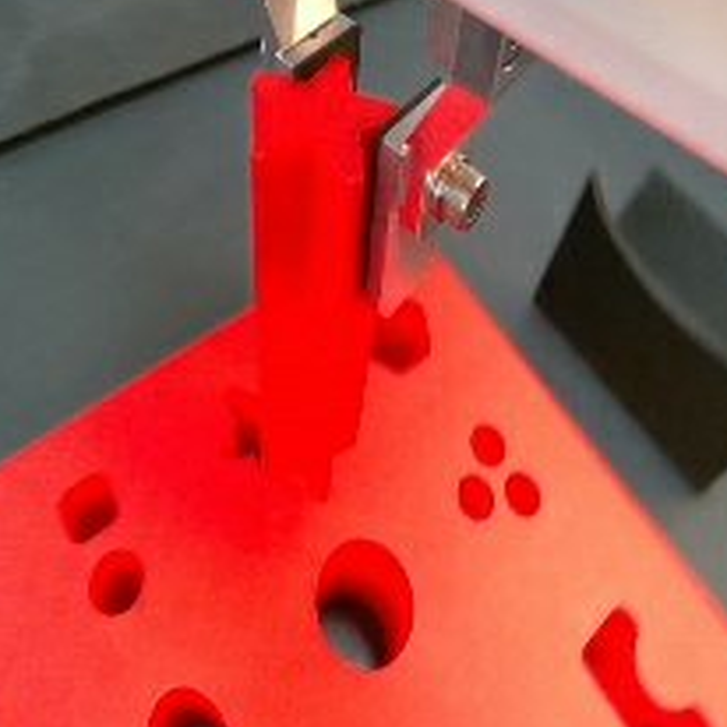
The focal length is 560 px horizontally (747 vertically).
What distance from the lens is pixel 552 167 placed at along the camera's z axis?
404 millimetres

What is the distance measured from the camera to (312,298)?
0.13 metres

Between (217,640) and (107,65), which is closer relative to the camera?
(217,640)

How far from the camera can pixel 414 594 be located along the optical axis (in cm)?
20.1

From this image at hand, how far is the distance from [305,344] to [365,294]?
1.9 cm

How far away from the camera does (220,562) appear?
0.19 metres

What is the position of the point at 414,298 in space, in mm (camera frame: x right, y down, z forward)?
(24, -23, 263)

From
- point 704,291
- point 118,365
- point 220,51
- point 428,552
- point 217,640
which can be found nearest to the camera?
point 217,640

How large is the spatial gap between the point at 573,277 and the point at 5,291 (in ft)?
1.03

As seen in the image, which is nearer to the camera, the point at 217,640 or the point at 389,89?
the point at 217,640

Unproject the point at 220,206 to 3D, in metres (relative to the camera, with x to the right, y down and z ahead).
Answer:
(-0.089, -0.073, 0.336)

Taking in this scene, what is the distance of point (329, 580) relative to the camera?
0.731 feet

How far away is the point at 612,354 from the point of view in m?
0.31

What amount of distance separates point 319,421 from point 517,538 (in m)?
0.10

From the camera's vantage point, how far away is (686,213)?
35.4 centimetres

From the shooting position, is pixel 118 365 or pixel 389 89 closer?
pixel 118 365

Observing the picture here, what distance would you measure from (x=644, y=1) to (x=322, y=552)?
0.550ft

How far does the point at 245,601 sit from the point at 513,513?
0.11 meters

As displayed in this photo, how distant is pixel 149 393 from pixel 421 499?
0.372 feet

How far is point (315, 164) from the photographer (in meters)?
0.12

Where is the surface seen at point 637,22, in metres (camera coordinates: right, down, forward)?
(0.031, -0.029, 0.065)

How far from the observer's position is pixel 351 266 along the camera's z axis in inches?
4.99

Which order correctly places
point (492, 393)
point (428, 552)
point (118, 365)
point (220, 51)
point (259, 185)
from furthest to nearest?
point (220, 51) → point (118, 365) → point (492, 393) → point (428, 552) → point (259, 185)
